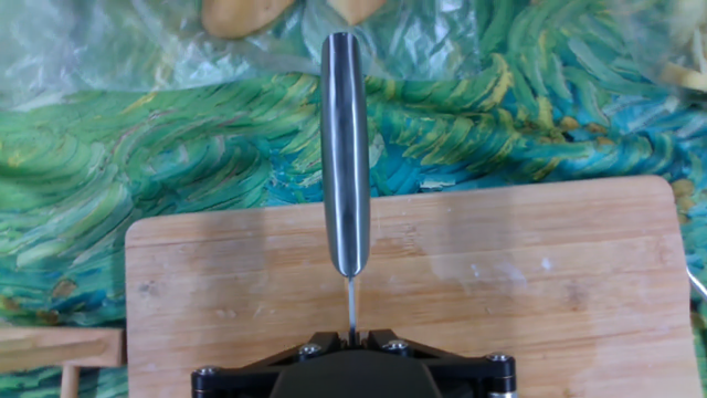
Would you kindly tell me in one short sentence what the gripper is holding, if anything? The gripper is holding a utensil with a smooth, silvery metal handle, which looks like a knife.
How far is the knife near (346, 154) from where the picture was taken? ~0.173 meters.
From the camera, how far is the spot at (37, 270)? ~0.342 meters.
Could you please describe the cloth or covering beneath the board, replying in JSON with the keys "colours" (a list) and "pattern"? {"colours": ["green", "blue", "yellow"], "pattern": "swirling, painterly brushstrokes"}
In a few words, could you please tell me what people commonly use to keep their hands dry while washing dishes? Rubber gloves.
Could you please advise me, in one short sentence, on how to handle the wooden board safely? Please hold it by its edges with a firm grip, and keep it level if anything is resting on it.
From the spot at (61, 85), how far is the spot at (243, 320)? ~0.183 meters.
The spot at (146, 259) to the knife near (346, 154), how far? ~0.183 meters.
